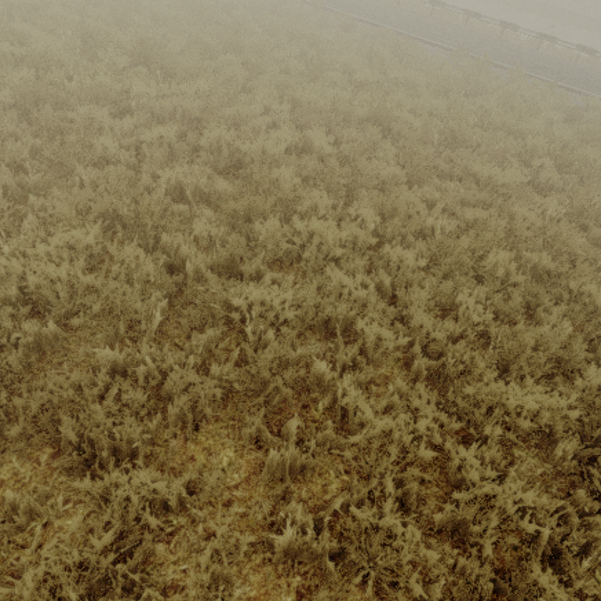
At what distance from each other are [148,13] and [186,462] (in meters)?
12.4

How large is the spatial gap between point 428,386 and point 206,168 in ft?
14.1

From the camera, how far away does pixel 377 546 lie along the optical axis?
309 cm

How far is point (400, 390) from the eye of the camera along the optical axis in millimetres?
4245

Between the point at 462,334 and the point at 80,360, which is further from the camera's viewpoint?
the point at 462,334

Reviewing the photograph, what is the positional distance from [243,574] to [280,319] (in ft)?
6.62

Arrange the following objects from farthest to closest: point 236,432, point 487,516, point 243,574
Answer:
point 236,432
point 487,516
point 243,574

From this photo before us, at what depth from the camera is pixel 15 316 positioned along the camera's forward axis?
171 inches

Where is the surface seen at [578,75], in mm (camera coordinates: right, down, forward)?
(11754, -9541, 16895)

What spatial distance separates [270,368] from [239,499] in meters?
1.03

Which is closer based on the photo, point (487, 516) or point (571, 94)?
point (487, 516)

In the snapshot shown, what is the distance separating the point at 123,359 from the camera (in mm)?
3922

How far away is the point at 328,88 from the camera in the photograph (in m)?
9.70

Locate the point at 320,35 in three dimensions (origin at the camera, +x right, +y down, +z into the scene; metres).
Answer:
(0.66, -8.55, 13.53)

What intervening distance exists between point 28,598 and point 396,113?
923cm

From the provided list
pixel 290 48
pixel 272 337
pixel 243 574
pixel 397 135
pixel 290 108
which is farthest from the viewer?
pixel 290 48

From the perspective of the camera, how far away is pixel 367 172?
6.79 meters

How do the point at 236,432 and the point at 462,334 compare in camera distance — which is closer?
the point at 236,432

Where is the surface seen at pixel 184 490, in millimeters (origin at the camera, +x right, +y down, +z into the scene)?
(-761, 1256, 3167)

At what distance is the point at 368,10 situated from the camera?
1901cm

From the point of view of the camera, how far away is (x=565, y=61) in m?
19.3

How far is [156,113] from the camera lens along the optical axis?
7440 millimetres
